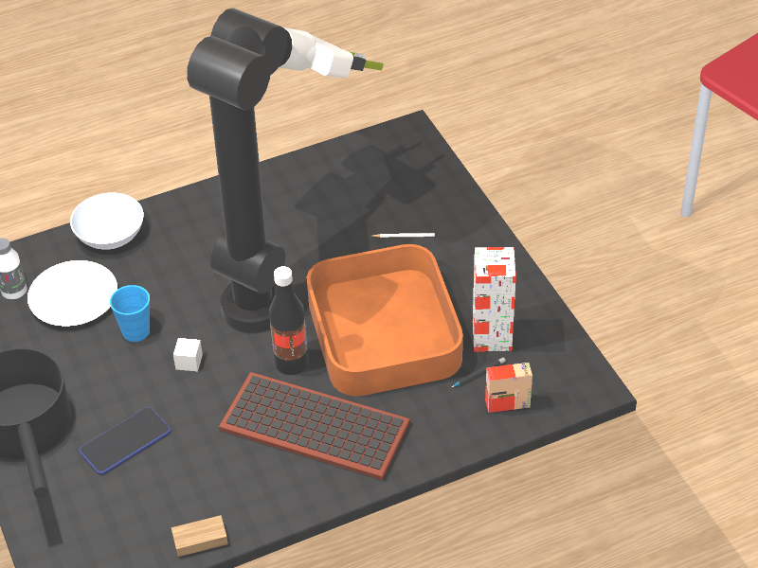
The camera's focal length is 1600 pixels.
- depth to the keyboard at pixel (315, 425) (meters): 2.72
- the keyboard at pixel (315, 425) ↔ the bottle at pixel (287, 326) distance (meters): 0.18
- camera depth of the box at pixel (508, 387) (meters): 2.71
